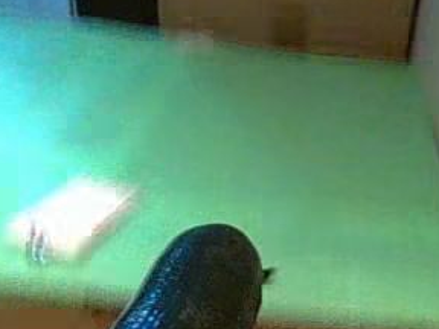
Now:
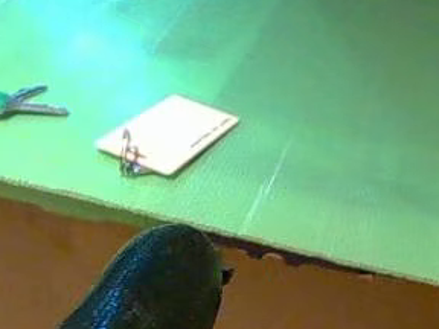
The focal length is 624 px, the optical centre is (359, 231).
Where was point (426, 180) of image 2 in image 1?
[316, 232]
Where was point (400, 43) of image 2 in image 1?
[291, 111]
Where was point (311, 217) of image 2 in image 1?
hidden
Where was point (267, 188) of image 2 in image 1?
hidden
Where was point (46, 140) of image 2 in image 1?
out of view
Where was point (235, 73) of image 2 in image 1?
[136, 153]
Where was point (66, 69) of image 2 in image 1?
out of view
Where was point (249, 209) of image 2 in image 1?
hidden
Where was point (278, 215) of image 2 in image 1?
hidden
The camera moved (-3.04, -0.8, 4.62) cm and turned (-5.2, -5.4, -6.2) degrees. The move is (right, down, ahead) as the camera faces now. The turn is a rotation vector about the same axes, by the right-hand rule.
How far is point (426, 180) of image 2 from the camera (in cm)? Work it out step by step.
Same point in image 1: (316, 232)
Lens distortion: small
With the camera's turn undone = (316, 232) rotated by (5.2, 5.4, 6.2) degrees = (378, 174)
Disparity in x = 378 - 426 = -48 px
Pixels from centre = 378 - 359 = 19 px
Depth = (focal length * move right - pixels from centre * move ahead) / disparity = (624 * (-3.04) - 19 * 4.62) / (-48) = (-1896.96 - 87.78) / (-48) = -1984.74 / (-48) = 41.3 cm
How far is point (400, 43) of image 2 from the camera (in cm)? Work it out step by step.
Same point in image 1: (291, 111)
Lens distortion: small
With the camera's turn undone = (291, 111) rotated by (5.2, 5.4, 6.2) degrees = (366, 48)
Disparity in x = 366 - 400 = -34 px
Pixels from centre = 366 - 359 = 7 px
Depth = (focal length * move right - pixels from centre * move ahead) / disparity = (624 * (-3.04) - 7 * 4.62) / (-34) = (-1896.96 - 32.34) / (-34) = -1929.3 / (-34) = 56.7 cm
